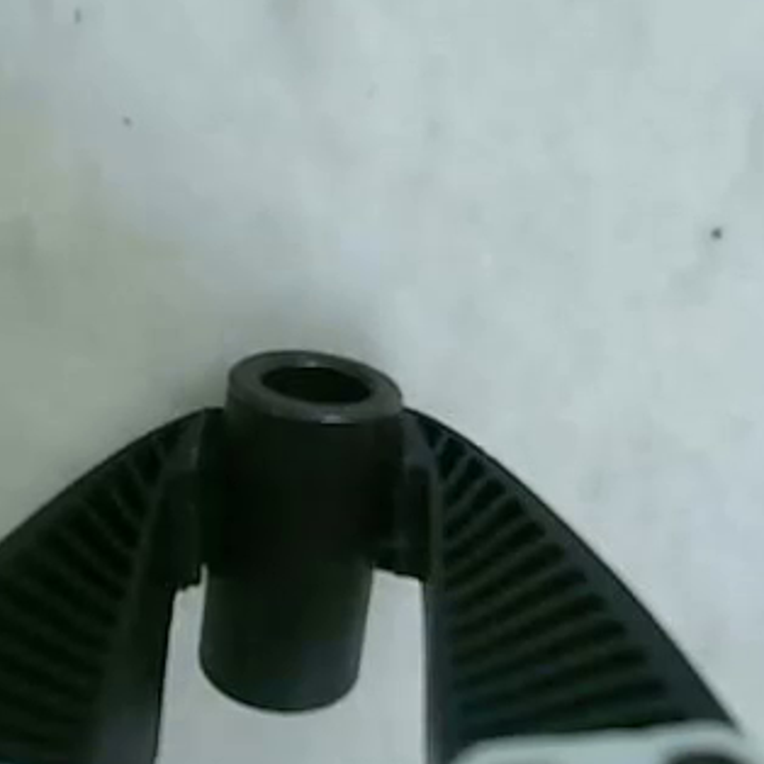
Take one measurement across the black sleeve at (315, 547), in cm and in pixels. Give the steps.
Physical size ≈ 3.9 cm
Opposite edges: (303, 711), (329, 357)
Size in the image = √((329 - 303)² + (711 - 357)²) = 355 px
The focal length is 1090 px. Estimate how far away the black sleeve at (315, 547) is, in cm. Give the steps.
Distance = focal length × physical size / size in the image = 1090 × 3.9 / 355 = 12.0 cm
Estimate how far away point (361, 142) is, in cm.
12.0
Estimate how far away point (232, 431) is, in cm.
11.4
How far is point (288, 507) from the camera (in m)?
0.112
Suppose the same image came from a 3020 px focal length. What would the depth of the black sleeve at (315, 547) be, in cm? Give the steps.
Distance = focal length × physical size / size in the image = 3020 × 3.9 / 355 = 33.2 cm
